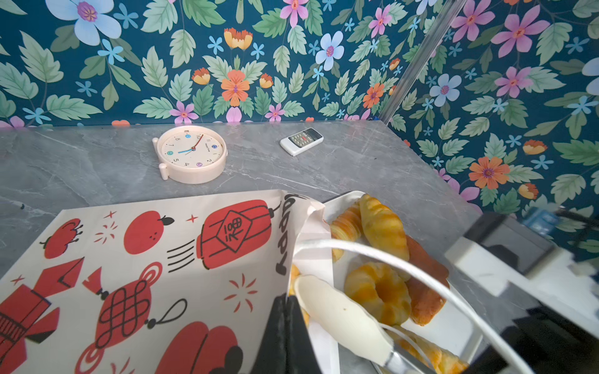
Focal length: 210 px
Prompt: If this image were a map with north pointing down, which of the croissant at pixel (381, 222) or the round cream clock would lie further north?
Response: the croissant

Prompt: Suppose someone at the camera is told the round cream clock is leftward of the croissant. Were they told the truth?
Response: yes

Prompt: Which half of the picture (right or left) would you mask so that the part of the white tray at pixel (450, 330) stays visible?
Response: left

